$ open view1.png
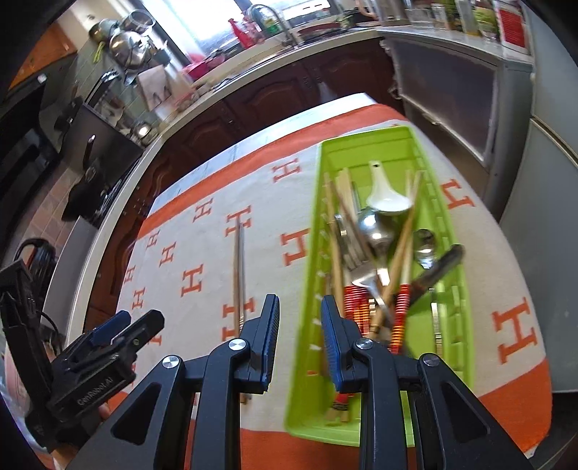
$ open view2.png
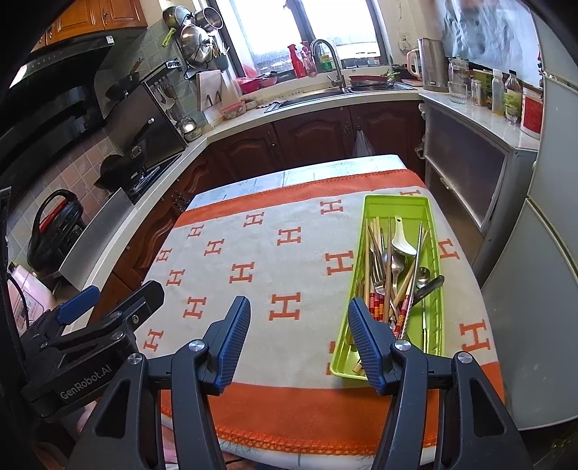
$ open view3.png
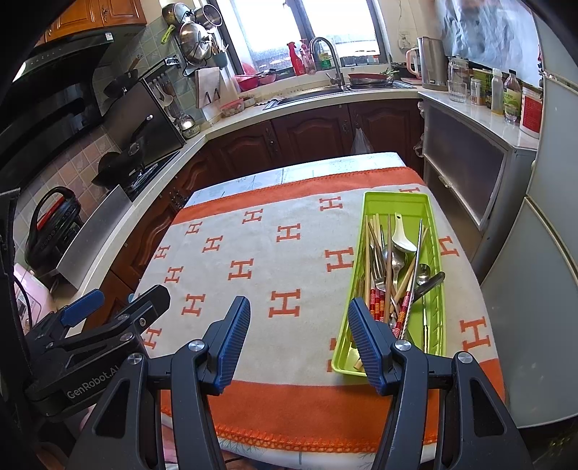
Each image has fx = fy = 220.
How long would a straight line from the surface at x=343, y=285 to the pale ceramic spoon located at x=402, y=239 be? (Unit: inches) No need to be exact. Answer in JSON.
{"result_in": 5}
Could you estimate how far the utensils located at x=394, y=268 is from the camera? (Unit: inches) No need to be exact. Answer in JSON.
{"result_in": 11}
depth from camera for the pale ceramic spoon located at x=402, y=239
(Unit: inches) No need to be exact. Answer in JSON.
{"result_in": 13}
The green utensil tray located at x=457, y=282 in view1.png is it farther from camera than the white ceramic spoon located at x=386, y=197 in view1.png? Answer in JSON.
{"result": false}
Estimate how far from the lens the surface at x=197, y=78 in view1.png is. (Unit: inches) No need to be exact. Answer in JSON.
{"result_in": 40}
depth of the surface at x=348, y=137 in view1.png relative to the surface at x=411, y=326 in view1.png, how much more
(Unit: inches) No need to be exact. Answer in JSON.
{"result_in": 3}
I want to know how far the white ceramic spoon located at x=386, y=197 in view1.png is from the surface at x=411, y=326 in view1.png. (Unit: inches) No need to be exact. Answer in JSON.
{"result_in": 5}
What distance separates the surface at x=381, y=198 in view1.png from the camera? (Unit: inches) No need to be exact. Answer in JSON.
{"result_in": 8}
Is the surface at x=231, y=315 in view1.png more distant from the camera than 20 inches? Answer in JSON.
{"result": false}
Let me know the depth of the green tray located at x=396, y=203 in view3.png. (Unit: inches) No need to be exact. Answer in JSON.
{"result_in": 14}
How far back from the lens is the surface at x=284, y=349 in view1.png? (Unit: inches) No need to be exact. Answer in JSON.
{"result_in": 7}
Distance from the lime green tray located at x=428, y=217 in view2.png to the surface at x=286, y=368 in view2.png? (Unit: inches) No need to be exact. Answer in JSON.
{"result_in": 12}
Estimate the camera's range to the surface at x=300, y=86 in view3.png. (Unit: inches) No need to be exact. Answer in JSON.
{"result_in": 47}
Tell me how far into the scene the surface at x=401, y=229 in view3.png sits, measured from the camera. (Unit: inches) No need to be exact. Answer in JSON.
{"result_in": 13}
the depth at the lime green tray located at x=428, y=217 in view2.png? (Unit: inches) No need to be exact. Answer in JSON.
{"result_in": 13}
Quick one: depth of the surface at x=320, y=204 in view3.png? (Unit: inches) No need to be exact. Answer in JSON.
{"result_in": 18}
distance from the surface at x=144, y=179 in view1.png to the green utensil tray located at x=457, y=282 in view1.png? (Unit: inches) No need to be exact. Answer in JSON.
{"result_in": 38}
